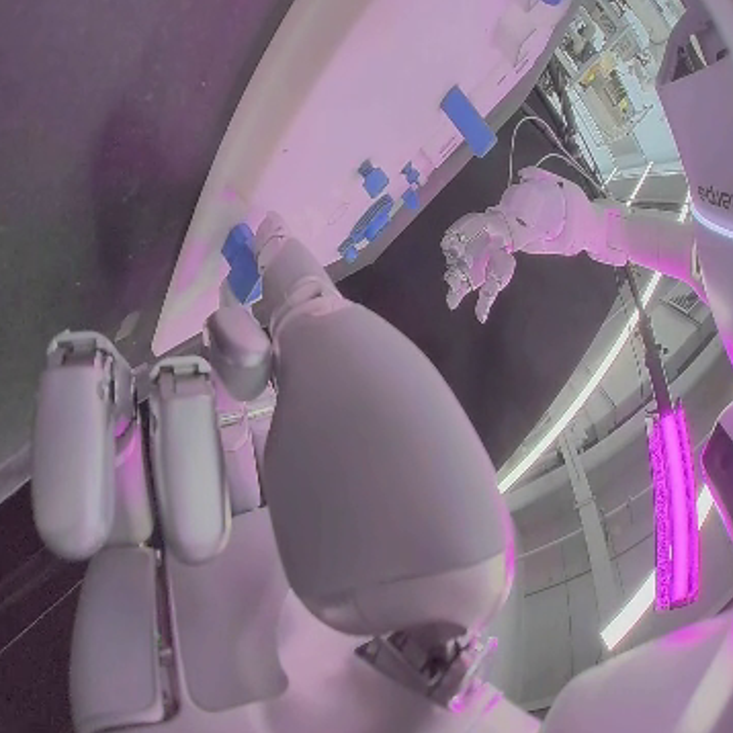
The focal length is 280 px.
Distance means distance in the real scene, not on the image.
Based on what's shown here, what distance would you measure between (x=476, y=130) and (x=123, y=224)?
0.598 feet

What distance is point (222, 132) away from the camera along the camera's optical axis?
0.069 metres

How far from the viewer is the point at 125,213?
0.195 ft

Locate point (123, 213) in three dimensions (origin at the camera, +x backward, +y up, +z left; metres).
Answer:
(-0.059, 0.038, 0.074)

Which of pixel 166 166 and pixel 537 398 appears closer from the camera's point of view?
pixel 166 166

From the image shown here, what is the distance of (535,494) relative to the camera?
2.813 meters

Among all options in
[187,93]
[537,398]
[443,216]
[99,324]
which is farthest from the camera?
[537,398]

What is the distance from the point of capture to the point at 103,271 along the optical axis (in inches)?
2.61

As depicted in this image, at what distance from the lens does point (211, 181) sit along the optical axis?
7.9cm

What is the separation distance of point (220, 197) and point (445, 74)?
0.123 metres

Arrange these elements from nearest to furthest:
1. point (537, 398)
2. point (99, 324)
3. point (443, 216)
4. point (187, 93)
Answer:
point (187, 93) < point (99, 324) < point (443, 216) < point (537, 398)

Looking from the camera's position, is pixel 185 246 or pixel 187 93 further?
pixel 185 246

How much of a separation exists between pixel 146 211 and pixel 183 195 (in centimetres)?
1.5

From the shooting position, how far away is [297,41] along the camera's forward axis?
0.178ft

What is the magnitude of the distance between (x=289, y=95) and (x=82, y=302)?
96mm

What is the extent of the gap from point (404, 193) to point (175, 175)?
1.106 feet

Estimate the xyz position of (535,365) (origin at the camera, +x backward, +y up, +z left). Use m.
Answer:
(-1.273, -0.009, -0.844)

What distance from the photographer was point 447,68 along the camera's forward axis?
10.7 cm

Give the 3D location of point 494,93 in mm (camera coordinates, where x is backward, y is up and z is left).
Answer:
(-240, 237, -158)

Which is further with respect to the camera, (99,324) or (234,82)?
(99,324)

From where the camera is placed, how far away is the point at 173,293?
0.372 ft

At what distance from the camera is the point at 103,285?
0.071 m

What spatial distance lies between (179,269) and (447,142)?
0.294 metres
